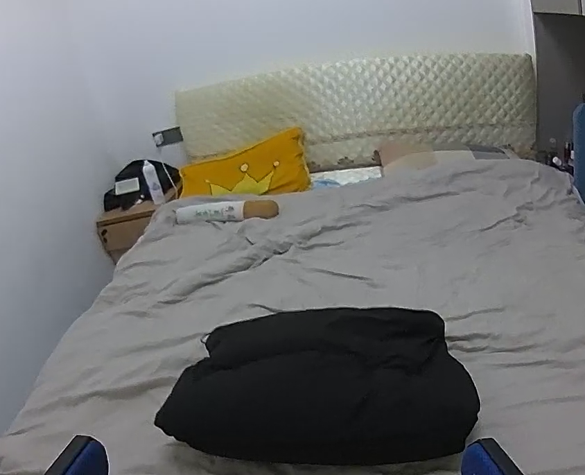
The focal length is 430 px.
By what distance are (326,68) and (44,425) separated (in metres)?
1.698

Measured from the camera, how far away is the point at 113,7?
1.816m

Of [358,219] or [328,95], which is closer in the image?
[358,219]

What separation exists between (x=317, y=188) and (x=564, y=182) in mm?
1021

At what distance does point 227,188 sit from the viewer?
1.828 m

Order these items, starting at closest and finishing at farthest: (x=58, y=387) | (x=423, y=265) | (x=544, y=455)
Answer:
1. (x=544, y=455)
2. (x=58, y=387)
3. (x=423, y=265)

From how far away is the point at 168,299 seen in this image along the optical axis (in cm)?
116.7

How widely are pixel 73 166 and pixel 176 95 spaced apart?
23.11 inches

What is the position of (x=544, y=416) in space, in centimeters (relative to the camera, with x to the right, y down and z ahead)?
(45.3, 29.5, 61.1)

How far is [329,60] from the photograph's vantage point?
72.70 inches

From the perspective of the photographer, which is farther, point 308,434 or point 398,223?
point 398,223

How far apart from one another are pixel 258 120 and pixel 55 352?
132.8cm

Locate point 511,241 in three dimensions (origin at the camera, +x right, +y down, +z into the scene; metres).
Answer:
(0.652, -0.010, 1.157)

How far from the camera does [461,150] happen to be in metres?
1.721

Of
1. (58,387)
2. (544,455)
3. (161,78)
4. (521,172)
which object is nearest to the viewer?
(544,455)

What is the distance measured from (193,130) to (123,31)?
2.214ft

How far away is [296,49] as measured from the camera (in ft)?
6.050

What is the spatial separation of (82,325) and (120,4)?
162.6cm

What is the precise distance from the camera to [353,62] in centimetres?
176.8

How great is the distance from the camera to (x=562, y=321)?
81.8 cm

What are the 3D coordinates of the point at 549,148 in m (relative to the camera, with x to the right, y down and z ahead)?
(1.216, -0.477, 1.750)

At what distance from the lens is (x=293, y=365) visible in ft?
2.046

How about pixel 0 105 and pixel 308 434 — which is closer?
pixel 308 434
